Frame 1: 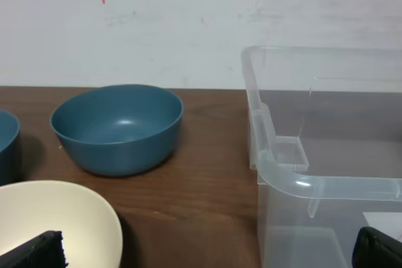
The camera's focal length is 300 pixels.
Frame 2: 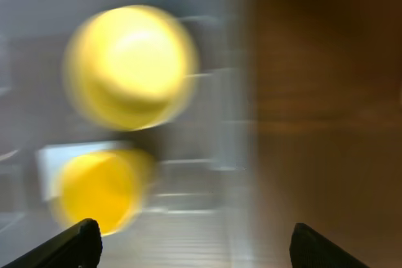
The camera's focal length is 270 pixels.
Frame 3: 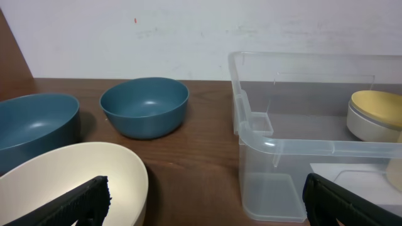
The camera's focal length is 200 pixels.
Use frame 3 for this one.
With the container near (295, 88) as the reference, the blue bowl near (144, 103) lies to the left in the picture.
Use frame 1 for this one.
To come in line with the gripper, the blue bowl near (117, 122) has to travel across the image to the right.
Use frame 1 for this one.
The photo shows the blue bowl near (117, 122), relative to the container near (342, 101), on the left.
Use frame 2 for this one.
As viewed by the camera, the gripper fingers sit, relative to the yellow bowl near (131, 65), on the right.
